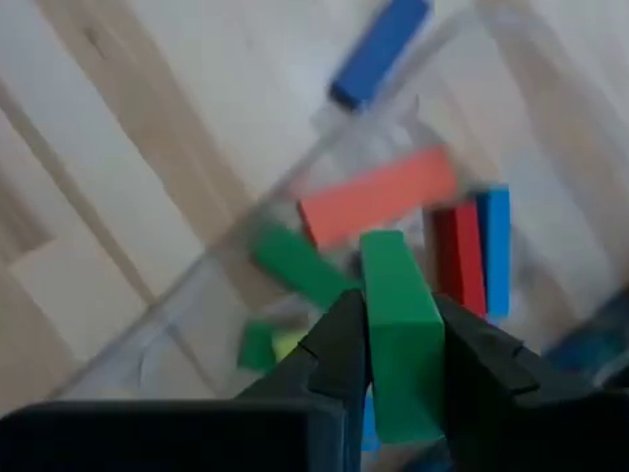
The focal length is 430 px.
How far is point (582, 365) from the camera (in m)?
0.276
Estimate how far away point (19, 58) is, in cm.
21.5
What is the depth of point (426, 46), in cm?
26.4
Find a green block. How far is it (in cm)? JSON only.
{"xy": [405, 319], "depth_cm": 8.4}
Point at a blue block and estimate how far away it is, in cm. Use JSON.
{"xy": [366, 68], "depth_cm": 24.4}
